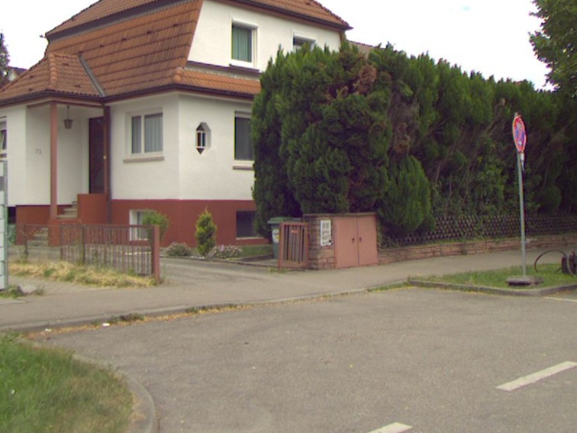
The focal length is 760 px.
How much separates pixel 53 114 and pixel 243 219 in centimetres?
619

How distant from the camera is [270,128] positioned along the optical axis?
17.7 metres

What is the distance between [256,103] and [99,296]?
8821 millimetres

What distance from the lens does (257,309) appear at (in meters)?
10.1

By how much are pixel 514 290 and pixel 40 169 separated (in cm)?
1463

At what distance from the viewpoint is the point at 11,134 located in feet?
72.9

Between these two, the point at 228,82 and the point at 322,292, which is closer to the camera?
the point at 322,292

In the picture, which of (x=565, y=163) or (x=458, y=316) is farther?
(x=565, y=163)

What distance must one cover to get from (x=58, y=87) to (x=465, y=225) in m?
11.5

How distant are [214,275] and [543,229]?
513 inches

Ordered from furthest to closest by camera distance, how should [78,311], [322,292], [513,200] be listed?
[513,200] > [322,292] > [78,311]

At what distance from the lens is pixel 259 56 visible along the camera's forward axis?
22495mm

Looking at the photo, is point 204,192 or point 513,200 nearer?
point 204,192

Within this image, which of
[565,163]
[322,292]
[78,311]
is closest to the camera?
[78,311]

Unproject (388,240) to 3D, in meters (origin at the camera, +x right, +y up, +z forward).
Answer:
(2.20, -0.52, 17.30)

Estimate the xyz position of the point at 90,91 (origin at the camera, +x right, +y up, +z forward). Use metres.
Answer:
(-5.71, 3.46, 21.33)

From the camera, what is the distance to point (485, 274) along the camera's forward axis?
14.4m

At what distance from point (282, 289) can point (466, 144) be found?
9175 mm

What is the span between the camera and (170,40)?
68.3ft

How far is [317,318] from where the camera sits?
9543 mm

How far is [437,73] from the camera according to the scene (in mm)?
17299

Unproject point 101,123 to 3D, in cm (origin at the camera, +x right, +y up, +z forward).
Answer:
(-575, 276, 2279)

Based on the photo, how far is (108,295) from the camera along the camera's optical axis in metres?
10.2
